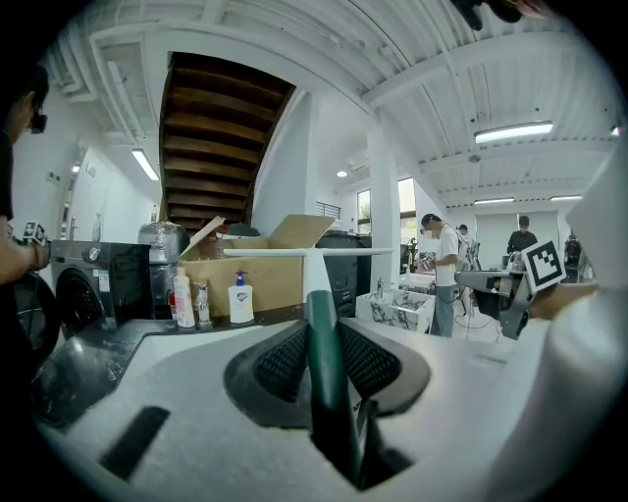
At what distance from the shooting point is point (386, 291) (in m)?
1.184

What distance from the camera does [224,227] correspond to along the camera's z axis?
2.779 ft

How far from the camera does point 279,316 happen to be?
1.993 feet

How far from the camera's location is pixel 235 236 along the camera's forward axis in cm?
132.0

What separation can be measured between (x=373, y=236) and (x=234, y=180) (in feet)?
6.476

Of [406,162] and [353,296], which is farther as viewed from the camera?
[406,162]

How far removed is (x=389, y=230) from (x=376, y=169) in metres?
0.726

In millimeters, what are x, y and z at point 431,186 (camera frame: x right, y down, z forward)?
(2872, -1578, 3043)

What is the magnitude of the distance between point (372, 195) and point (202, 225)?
2.421 metres

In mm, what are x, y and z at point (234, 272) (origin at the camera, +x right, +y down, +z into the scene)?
(-334, 93, 544)

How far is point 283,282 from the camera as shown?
0.676 metres

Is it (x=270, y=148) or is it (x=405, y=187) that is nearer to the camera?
(x=270, y=148)

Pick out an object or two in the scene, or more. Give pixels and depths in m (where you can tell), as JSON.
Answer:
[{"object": "green handle", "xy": [322, 363], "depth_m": 0.086}, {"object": "white blade", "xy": [293, 251]}]

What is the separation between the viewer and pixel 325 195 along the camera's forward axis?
21.617ft

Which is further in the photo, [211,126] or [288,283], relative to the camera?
[211,126]

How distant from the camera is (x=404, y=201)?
4.979 metres

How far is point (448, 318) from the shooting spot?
1.266m

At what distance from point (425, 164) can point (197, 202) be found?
397.5 centimetres
